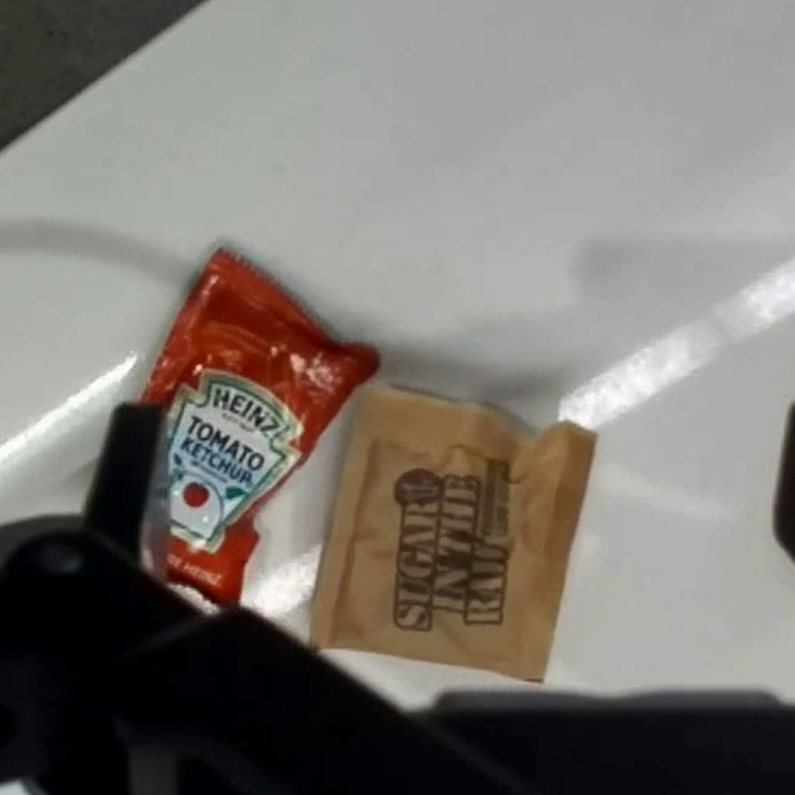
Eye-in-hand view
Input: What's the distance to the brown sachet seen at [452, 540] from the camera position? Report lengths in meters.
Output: About 0.236 m.
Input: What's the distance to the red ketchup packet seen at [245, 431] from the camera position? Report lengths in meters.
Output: About 0.234 m.
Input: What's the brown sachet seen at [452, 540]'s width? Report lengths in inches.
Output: Just about 2.0 in.
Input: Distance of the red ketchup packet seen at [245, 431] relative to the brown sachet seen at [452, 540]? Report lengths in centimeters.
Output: Close to 4.9 cm.
